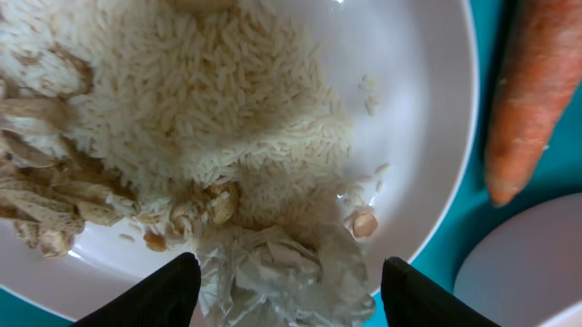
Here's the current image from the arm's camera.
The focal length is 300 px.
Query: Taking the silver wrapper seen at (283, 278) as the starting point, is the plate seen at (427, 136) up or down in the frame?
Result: Up.
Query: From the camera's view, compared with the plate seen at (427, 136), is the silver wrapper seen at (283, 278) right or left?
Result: Left.
